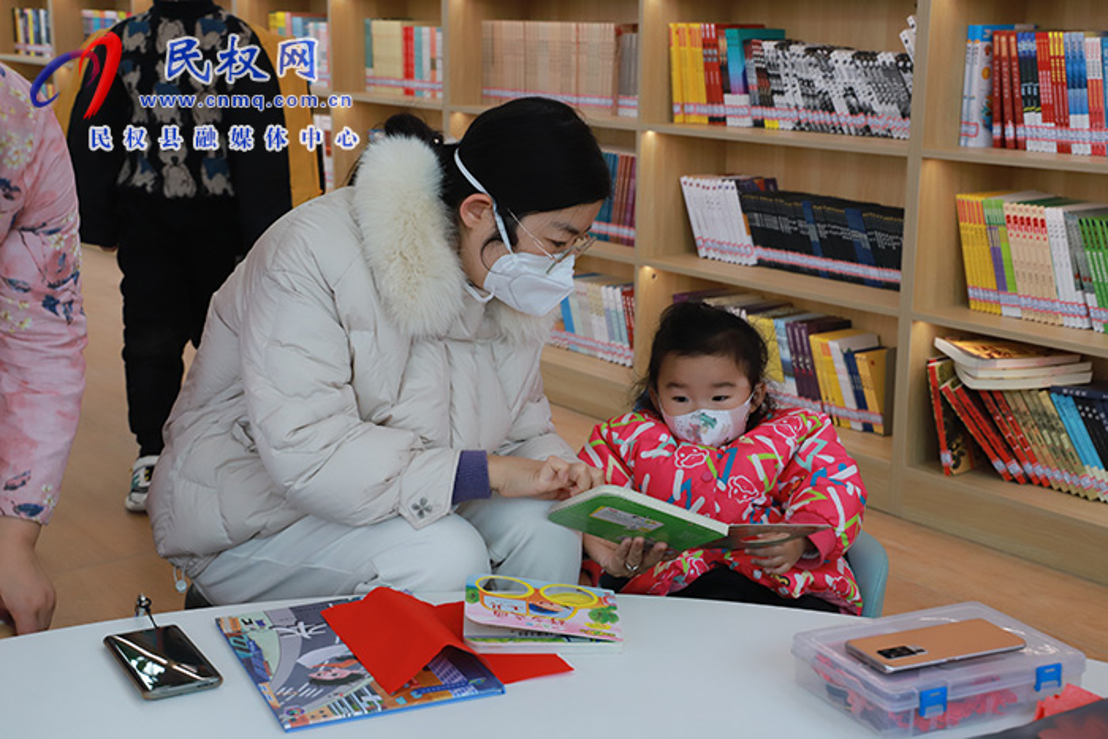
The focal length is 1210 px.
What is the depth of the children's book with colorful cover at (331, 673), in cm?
124.9
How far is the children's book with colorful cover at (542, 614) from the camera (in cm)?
137.9
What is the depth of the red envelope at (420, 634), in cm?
131.0
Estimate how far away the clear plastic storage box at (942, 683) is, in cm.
120.0
